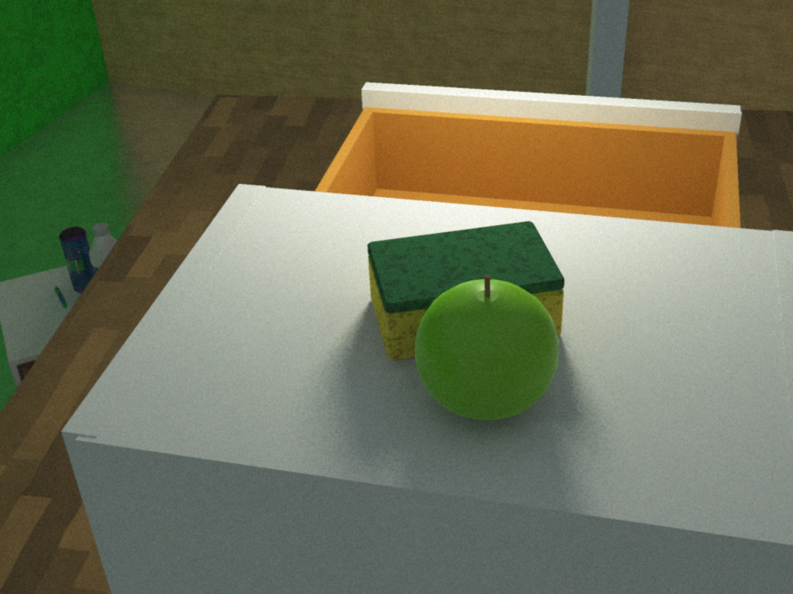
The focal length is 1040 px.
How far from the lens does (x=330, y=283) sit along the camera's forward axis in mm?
556

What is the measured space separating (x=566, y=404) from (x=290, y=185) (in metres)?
1.33

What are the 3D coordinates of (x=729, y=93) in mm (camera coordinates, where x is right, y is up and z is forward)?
(1110, 678, 3483)

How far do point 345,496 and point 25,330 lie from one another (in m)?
1.77

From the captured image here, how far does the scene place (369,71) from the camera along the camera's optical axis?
12.976 feet

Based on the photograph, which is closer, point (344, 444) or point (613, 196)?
point (344, 444)

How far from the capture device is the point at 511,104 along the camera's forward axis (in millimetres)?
782

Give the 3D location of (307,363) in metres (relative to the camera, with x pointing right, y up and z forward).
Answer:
(-0.043, -0.032, 0.502)

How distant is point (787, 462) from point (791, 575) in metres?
0.05

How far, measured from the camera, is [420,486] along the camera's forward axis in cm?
43.3

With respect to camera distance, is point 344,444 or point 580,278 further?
point 580,278

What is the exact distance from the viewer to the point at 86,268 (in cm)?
212.8

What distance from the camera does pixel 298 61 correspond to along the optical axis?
4.05 metres

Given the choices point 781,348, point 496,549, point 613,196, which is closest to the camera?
point 496,549

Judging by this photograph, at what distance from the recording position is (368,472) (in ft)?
1.45

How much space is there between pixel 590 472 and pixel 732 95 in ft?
10.84

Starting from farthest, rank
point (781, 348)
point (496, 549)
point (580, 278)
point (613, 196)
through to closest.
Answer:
point (613, 196) → point (580, 278) → point (781, 348) → point (496, 549)

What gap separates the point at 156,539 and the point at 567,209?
0.44 m

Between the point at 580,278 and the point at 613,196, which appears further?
the point at 613,196

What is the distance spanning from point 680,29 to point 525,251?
10.361 ft

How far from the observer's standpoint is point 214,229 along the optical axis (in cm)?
60.5

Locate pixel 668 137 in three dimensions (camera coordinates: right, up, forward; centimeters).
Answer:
(19.8, 11.6, 75.9)

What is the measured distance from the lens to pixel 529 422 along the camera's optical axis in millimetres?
462
